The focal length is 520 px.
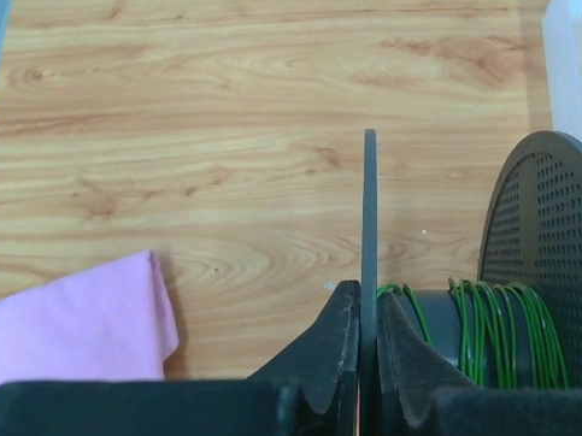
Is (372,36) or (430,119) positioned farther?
(372,36)

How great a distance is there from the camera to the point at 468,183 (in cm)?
40.1

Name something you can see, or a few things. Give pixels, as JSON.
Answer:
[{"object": "green cable", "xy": [491, 328]}]

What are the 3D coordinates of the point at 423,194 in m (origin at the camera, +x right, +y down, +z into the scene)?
(0.106, -0.019, 0.403)

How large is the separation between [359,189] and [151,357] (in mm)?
193

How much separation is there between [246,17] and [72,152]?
190mm

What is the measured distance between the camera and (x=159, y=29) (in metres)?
0.494

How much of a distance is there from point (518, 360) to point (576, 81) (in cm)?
29.3

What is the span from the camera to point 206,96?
46.1 cm

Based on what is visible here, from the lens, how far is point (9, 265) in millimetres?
429

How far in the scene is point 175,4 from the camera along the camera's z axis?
0.503 meters

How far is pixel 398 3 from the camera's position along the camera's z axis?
0.473 metres

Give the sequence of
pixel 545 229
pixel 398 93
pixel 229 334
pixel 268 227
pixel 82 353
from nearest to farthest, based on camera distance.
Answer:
pixel 545 229 < pixel 82 353 < pixel 229 334 < pixel 268 227 < pixel 398 93

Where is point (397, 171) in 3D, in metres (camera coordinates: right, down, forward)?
(0.086, -0.037, 0.413)

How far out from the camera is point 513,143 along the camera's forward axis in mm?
408

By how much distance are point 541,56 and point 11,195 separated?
0.458 metres

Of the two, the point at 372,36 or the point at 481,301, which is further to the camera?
the point at 372,36

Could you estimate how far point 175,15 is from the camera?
1.635ft
